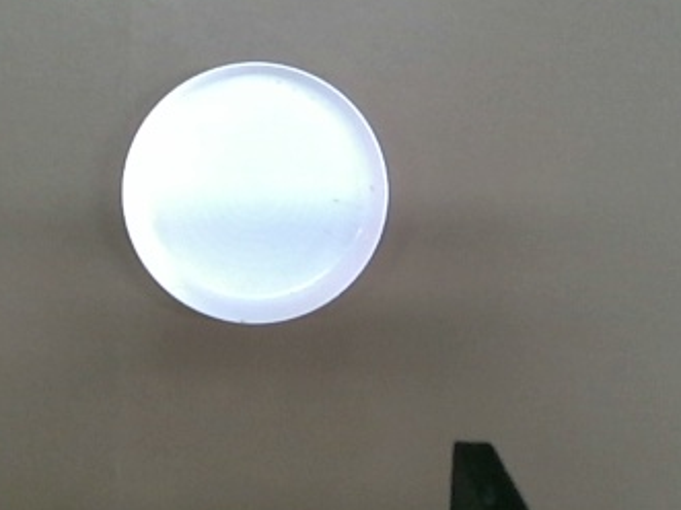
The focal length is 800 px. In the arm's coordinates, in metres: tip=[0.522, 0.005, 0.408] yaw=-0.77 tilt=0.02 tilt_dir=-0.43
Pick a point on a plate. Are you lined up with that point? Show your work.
Plate: at (254, 171)
Going straight down, the gripper lands at: (247, 190)
Offset right in the image ≈ 0.005 m
Offset up in the image ≈ 0.013 m
Image right, in the arm's axes = (cos(yaw), sin(yaw)) = (cos(-0.77), sin(-0.77)) = (0.718, -0.696)
Image up, in the arm's axes = (-sin(yaw), cos(yaw)) = (0.696, 0.718)
Move = offset right · image right + offset up · image up = 0.005 · (0.718, -0.696) + 0.013 · (0.696, 0.718) = (0.013, 0.006) m
New position = tip + move = (0.522, 0.005) + (0.013, 0.006) = (0.535, 0.011) m
Length of the move = √(0.013² + 0.006²) = 0.014 m
Lined up (within 0.02 m)? 0.014 < 0.02, so yes
